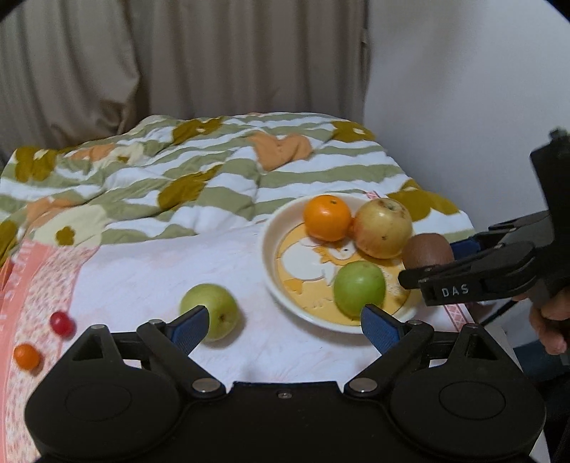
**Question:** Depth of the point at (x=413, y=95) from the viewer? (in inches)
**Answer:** Estimated at 32.3 in.

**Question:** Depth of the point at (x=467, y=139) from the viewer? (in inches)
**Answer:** Estimated at 25.2 in.

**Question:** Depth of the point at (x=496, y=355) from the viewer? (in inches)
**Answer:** Estimated at 2.6 in.

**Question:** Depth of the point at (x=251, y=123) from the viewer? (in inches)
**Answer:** Estimated at 41.2 in.

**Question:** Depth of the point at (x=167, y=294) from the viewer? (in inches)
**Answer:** Estimated at 10.8 in.

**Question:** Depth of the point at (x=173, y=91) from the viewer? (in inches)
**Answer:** Estimated at 41.9 in.

